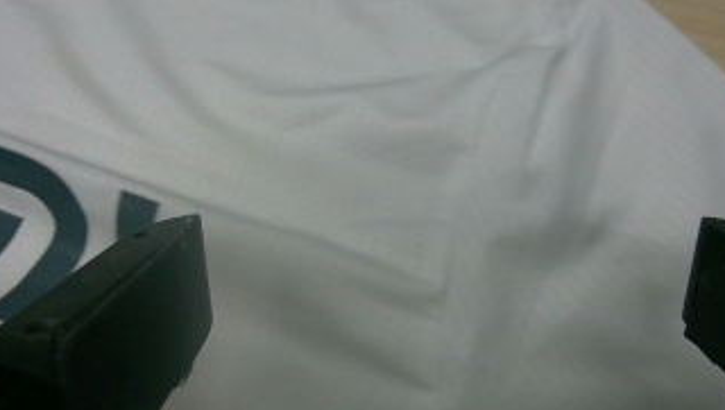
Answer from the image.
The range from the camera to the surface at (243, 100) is one hundred forty-eight millimetres.
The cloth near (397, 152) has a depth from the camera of one hundred thirty-eight millimetres.
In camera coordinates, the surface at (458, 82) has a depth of one hundred forty-seven millimetres.
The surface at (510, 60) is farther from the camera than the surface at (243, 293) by twenty-three millimetres.
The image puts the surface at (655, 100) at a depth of one hundred thirty-nine millimetres.
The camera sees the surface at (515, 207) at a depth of one hundred twenty-seven millimetres.
